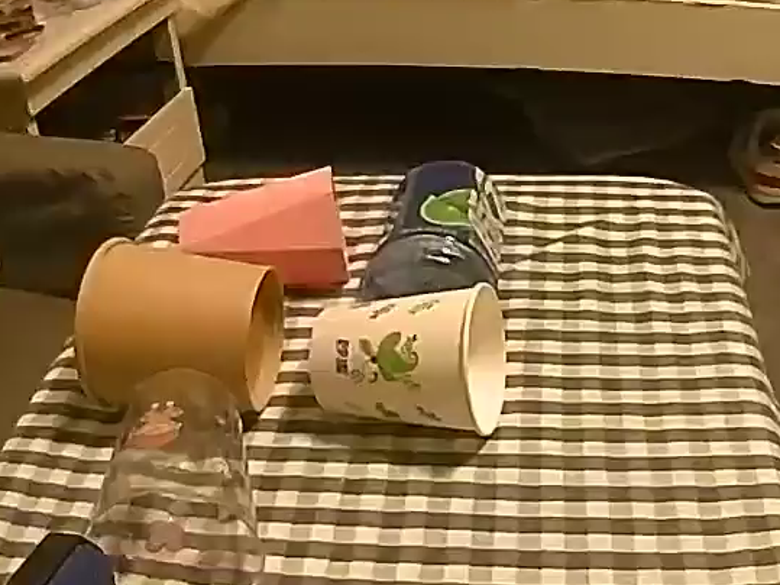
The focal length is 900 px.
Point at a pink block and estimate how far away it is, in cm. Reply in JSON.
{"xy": [287, 226], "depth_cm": 49.6}
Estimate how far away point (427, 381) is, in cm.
39.0
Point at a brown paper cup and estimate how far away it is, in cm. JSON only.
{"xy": [149, 304], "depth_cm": 39.6}
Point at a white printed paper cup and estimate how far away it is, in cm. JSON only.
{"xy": [407, 356], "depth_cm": 39.3}
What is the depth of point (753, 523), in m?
0.371
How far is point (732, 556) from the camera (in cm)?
35.7
